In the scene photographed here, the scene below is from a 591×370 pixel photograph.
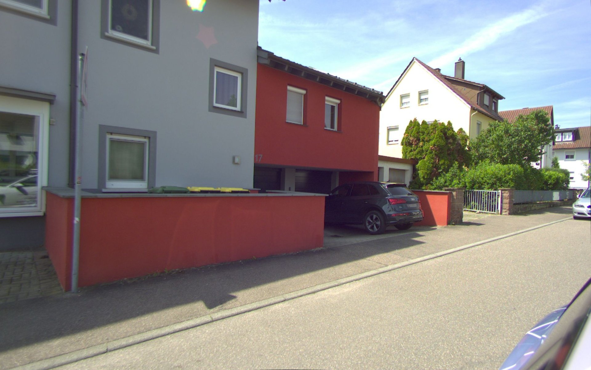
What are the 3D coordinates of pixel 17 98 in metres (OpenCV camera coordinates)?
(-4.95, -1.44, 5.52)

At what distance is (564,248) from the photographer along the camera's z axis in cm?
706

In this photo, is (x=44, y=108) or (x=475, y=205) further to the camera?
(x=475, y=205)

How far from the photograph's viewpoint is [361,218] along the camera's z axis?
1001cm

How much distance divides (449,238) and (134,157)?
26.8 ft

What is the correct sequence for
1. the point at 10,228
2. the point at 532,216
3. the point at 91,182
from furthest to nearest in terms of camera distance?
1. the point at 532,216
2. the point at 91,182
3. the point at 10,228

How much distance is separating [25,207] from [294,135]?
6.86 m

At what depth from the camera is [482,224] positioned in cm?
1048

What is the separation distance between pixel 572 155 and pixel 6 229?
62.0 m

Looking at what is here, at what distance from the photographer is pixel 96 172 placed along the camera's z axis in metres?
6.44

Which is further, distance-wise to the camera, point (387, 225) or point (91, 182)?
point (387, 225)

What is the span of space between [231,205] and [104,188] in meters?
3.19

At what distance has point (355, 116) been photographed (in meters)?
11.9

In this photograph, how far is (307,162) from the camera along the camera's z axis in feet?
33.9

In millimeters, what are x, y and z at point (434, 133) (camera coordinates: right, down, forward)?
(8002, -2545, 17076)

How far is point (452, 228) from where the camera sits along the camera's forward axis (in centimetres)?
983

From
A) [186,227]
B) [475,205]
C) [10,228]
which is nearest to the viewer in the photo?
[186,227]

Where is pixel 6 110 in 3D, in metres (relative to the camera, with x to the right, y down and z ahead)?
(-5.06, -1.21, 5.42)

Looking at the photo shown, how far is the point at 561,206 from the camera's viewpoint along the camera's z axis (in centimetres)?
1852

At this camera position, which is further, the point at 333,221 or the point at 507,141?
the point at 507,141

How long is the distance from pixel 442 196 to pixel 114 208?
33.4ft

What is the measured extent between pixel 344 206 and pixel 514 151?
38.9 ft

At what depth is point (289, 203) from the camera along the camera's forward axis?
6.13 meters
